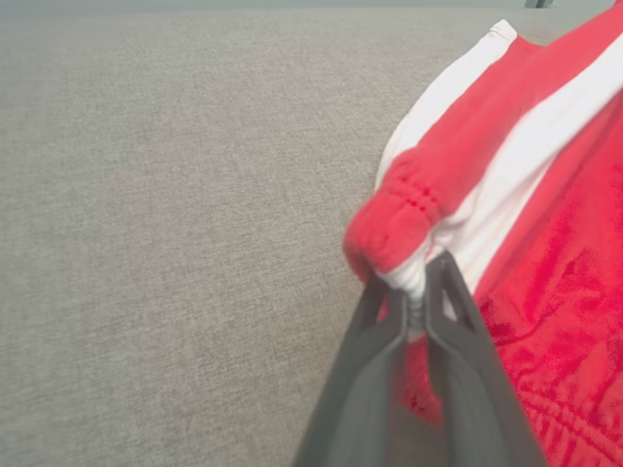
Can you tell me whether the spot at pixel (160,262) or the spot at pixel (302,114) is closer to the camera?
spot at pixel (160,262)
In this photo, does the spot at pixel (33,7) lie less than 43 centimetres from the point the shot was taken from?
no
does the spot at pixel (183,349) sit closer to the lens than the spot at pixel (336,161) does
yes
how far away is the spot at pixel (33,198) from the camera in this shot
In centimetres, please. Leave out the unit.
20.1
